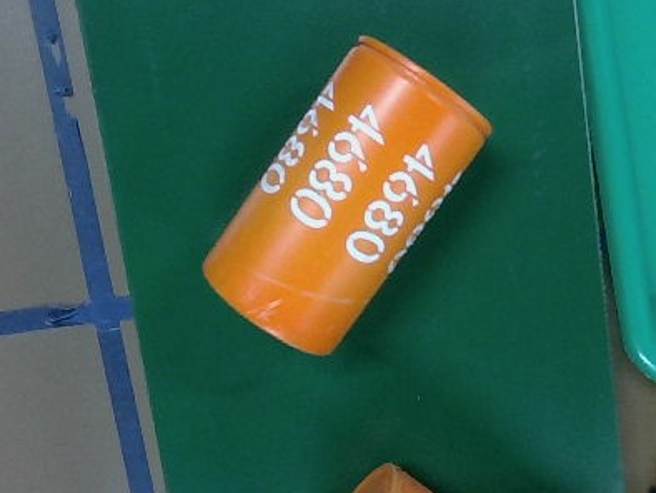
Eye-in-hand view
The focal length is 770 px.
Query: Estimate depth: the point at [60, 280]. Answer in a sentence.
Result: The depth is 12.6 inches.
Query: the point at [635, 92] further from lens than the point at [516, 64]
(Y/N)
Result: Y
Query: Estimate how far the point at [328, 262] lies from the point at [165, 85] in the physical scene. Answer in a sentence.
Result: They're about 3.1 inches apart.
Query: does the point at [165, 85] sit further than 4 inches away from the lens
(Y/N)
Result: Y
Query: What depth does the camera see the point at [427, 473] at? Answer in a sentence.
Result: Its depth is about 10.0 inches.
